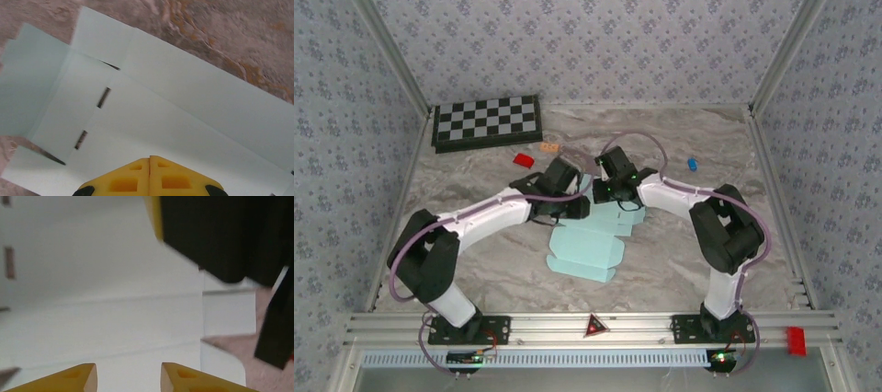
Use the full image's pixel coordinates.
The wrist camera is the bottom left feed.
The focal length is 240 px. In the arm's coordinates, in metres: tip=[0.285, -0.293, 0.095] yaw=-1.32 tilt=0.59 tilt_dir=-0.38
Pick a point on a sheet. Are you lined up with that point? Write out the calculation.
Sheet: at (80, 292)
Going straight down, the gripper lands at: (85, 338)
Gap right in the picture ≈ -0.005 m
Gap up in the picture ≈ 0.032 m
Picture right, in the arm's axes = (cos(yaw), sin(yaw)) = (cos(-1.32), sin(-1.32)) = (0.248, -0.969)
Picture up, in the arm's axes = (-sin(yaw), cos(yaw)) = (0.969, 0.248)
Move = gap right × picture right + gap up × picture up = -0.005 × (0.248, -0.969) + 0.032 × (0.969, 0.248) = (0.030, 0.013) m
Target = tip + move = (0.285, -0.293) + (0.030, 0.013) = (0.315, -0.280) m
Length of the move = √(0.030² + 0.013²) = 0.033 m
Lined up (within 0.02 m)? 0.033 ≥ 0.02, so no
